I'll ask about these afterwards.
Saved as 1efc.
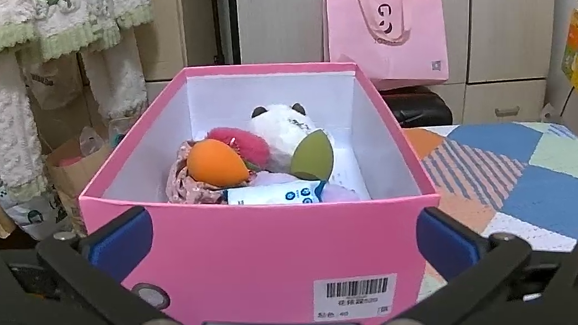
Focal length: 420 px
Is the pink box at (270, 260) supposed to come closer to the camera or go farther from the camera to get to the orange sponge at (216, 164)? farther
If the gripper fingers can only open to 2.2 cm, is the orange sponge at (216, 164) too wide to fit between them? yes
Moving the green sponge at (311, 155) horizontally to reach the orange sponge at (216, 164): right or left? left
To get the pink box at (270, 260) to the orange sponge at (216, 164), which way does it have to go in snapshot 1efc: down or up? up
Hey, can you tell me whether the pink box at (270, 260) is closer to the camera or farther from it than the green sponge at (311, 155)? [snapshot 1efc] closer
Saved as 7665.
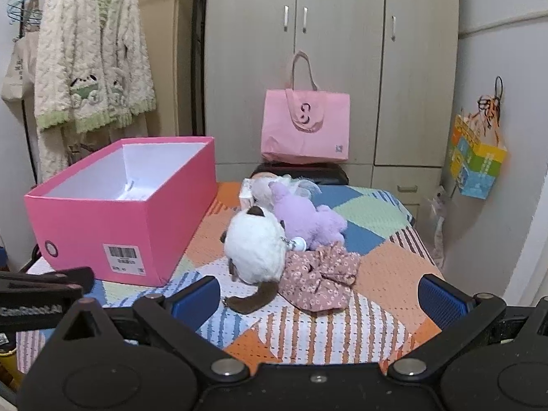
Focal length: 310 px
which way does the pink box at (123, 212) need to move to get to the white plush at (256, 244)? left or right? right
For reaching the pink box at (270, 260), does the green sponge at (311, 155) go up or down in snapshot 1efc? down
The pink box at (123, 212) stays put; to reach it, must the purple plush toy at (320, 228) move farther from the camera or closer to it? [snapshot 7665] closer
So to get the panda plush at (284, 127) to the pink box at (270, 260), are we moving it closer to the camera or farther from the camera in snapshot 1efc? closer
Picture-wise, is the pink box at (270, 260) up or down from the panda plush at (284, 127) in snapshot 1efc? down
